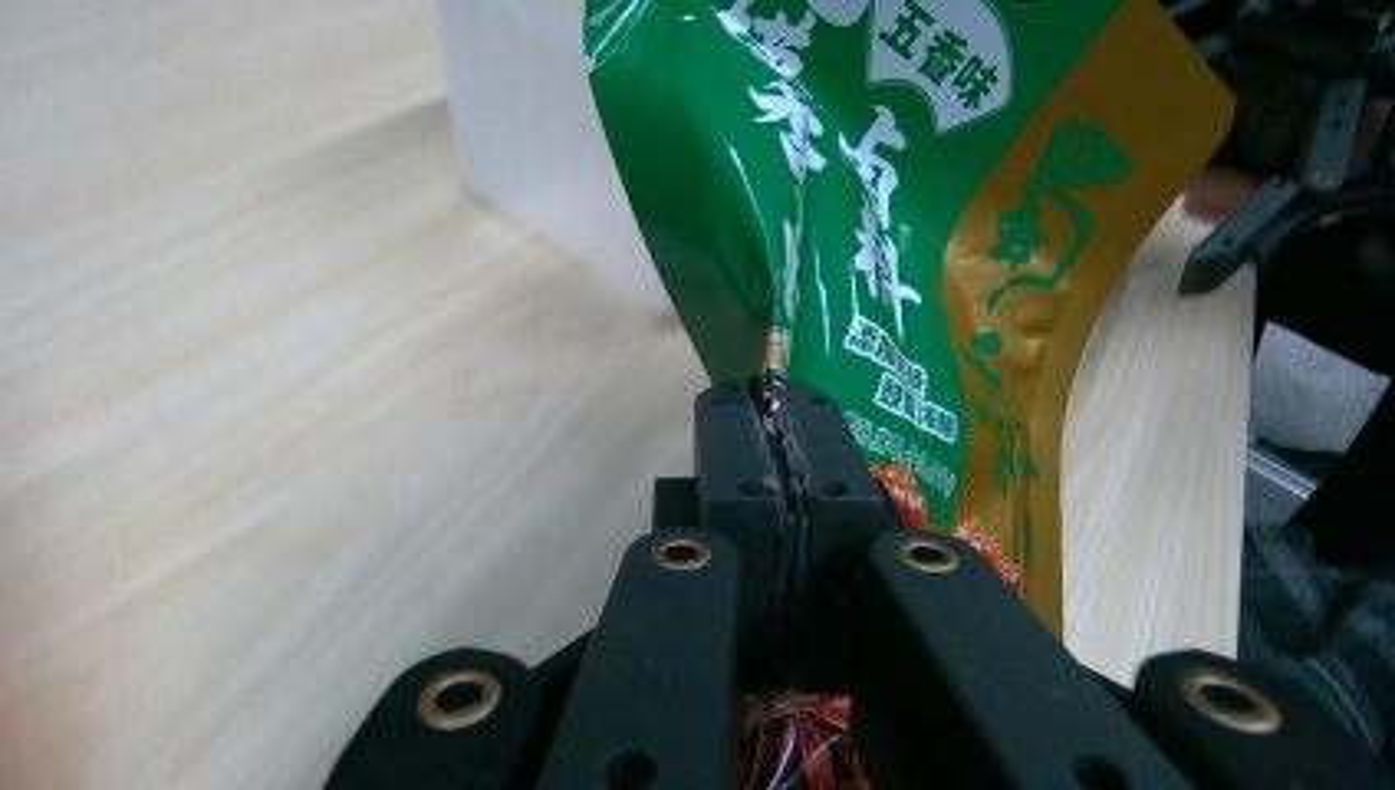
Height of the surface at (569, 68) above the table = 0.082 m.
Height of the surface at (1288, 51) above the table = 0.123 m.
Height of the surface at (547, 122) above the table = 0.058 m.
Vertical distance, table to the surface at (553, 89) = 0.071 m.
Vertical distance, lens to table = 0.189 m.
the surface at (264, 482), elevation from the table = 0.000 m.
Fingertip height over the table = 0.102 m.
